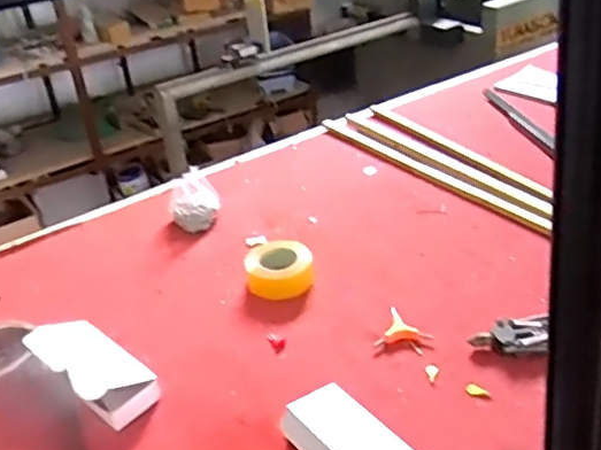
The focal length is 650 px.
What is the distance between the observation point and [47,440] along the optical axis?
970mm

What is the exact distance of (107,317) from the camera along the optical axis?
123.5 centimetres

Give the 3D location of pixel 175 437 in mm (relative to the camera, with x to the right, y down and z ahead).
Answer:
(-192, 327, 1006)

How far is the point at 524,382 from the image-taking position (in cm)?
102.2

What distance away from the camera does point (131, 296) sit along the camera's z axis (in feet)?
4.194

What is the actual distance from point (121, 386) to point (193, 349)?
17.4cm

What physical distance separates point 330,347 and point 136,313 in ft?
1.241

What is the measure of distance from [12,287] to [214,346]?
49.1 centimetres

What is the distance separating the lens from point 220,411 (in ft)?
3.399

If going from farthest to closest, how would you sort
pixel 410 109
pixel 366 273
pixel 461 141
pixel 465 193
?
pixel 410 109 > pixel 461 141 > pixel 465 193 > pixel 366 273

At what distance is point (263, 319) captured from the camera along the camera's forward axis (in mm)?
1226

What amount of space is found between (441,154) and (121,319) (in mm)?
943

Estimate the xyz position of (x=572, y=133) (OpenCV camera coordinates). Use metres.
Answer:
(0.222, -0.075, 0.529)

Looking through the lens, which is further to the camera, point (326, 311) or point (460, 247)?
point (460, 247)

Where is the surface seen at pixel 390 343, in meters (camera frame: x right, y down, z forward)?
(0.155, 0.205, 1.124)

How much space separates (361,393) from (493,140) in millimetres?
989

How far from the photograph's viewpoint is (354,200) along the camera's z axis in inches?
63.04

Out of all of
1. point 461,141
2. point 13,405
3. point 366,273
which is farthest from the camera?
point 461,141

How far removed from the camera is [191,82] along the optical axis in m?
2.397

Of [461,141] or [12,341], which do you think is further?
[461,141]

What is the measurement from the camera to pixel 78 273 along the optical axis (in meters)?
1.376

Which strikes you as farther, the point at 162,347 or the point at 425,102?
the point at 425,102

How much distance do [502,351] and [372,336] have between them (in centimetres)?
21.9
